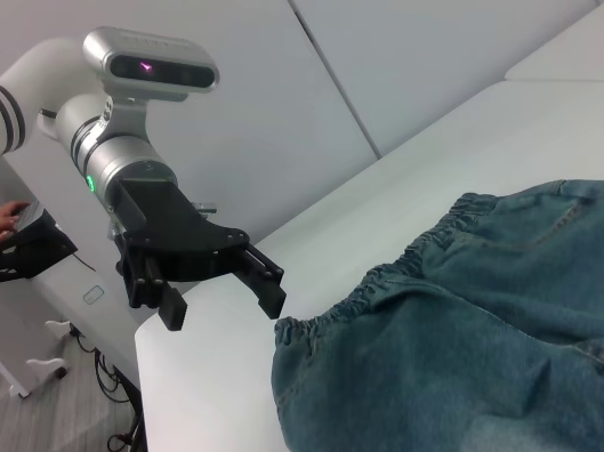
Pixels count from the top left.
**How far is the point at (370, 404) located from the point at (603, 402) in inches? Tell me briefly.**
Roughly 6.1 inches in a straight line.

**Quick one: depth of the point at (603, 402) in inches? Tell me briefly.**
Roughly 14.8 inches from the viewpoint.

**For the log: distance between the point at (501, 140) and the point at (372, 340) in inches? Tell me briefly.**
14.0 inches or so.

**Tell me the distance from the camera to the point at (501, 140). Use inches. Answer in a sentence.**
Its depth is about 30.7 inches.

**Measure how far the point at (357, 361) and the point at (449, 96) are from each other. Use inches. Tell me briefly.**
About 22.6 inches.

